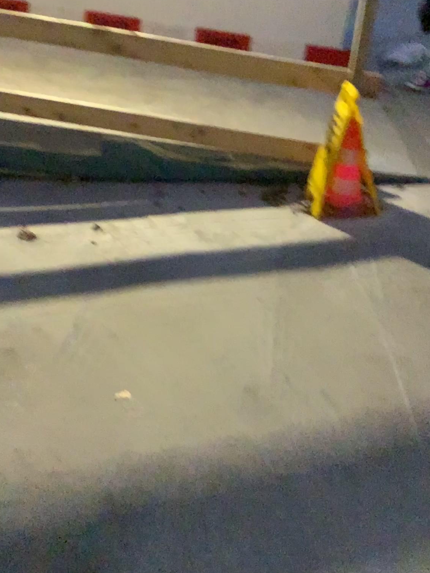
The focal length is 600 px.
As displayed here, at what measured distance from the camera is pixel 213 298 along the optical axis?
2448mm

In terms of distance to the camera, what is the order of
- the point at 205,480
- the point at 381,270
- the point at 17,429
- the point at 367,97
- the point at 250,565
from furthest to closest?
the point at 367,97 → the point at 381,270 → the point at 17,429 → the point at 205,480 → the point at 250,565

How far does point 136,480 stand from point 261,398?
0.48 m

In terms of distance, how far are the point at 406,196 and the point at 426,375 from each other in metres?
1.46

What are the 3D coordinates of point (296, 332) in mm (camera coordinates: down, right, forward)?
(173, 303, 2245)

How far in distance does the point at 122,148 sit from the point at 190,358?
1731mm

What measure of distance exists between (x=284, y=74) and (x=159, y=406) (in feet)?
6.61

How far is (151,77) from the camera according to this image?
4.26 metres

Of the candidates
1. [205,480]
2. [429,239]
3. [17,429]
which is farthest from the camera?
[429,239]

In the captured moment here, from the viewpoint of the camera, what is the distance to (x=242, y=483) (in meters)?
1.69

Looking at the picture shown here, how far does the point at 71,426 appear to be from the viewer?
1.90 meters

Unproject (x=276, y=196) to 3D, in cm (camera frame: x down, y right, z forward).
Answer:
(-49, 34, 327)

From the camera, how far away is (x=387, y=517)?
5.20 feet

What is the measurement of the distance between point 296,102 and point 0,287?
8.18ft

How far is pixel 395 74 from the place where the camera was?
14.8 feet

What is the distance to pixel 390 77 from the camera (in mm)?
4497

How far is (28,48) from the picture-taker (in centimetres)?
423

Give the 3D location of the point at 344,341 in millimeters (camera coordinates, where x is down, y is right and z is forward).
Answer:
(200, 473, 2195)

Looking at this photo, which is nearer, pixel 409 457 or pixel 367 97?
pixel 409 457

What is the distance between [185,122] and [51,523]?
2298 mm

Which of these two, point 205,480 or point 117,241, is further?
point 117,241

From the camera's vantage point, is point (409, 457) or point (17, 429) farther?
point (17, 429)

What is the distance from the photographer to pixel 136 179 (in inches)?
136
